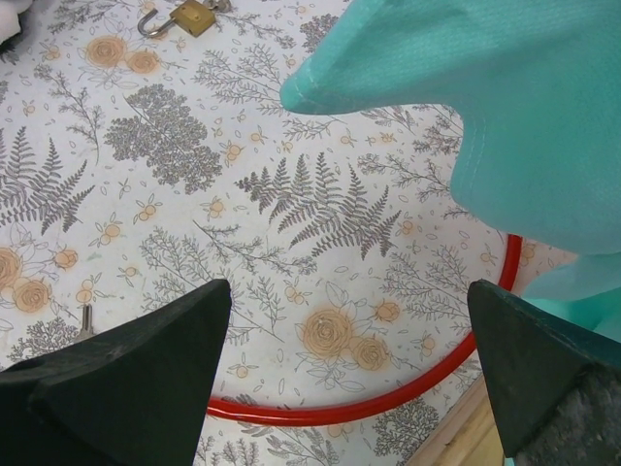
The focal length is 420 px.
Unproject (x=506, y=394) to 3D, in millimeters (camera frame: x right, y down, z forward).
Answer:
(54, 44, 110)

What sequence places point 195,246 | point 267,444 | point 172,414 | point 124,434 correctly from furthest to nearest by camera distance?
point 195,246 > point 267,444 > point 172,414 > point 124,434

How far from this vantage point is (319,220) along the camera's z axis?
0.393 m

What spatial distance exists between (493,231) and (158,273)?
30.9cm

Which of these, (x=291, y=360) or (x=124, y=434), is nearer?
(x=124, y=434)

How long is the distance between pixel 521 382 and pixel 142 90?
0.444m

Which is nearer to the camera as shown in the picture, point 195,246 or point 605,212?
point 605,212

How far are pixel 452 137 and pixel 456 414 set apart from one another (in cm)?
26.3

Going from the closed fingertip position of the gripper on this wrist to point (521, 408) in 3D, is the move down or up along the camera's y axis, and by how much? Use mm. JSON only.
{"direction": "down", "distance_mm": 24}

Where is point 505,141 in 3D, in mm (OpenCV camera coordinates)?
(68, -32, 141)

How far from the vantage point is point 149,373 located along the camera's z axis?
0.095 meters

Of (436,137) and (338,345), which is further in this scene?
(436,137)

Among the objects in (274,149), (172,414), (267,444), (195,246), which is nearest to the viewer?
(172,414)

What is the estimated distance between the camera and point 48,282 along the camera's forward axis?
1.250 ft

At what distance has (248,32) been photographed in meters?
0.461

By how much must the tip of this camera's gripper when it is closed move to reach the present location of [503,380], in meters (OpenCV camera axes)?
(0.040, 0.021, -0.037)

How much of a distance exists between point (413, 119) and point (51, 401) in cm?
41.3

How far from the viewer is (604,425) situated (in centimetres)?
6.5

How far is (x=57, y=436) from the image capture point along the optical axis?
0.067 metres

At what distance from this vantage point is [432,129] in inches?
16.60

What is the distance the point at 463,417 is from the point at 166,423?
264mm

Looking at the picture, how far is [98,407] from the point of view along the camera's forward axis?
0.252ft

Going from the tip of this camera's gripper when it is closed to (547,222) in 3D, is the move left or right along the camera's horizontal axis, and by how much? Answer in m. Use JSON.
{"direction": "right", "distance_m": 0.067}

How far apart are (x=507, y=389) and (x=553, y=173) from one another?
0.221 feet

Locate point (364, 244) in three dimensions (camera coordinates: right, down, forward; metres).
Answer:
(0.050, 0.010, 0.385)

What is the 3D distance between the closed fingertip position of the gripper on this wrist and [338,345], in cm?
22.3

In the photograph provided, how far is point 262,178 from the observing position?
1.337 ft
